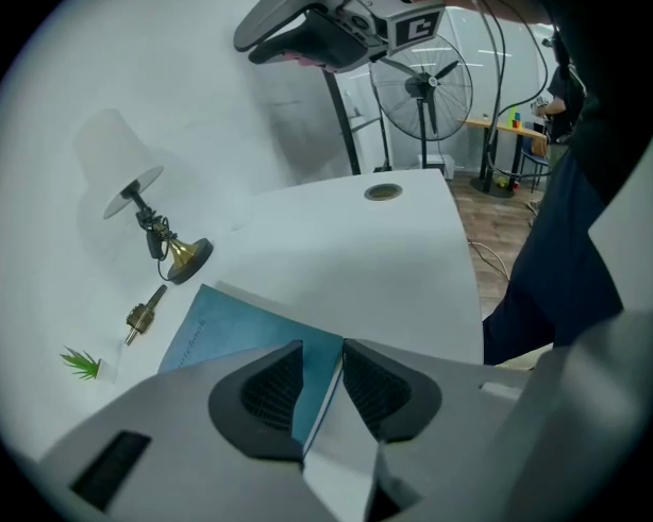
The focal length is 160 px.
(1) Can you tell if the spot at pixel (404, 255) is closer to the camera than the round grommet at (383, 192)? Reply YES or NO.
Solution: YES
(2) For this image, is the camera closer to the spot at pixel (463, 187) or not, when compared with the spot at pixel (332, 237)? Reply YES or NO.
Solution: NO
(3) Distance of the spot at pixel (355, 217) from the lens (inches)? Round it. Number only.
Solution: 9
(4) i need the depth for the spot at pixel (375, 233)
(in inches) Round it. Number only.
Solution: 8
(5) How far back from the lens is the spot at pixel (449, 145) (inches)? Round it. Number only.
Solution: 54
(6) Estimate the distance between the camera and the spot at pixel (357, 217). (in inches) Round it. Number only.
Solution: 9
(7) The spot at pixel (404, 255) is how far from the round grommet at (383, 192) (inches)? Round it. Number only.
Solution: 6
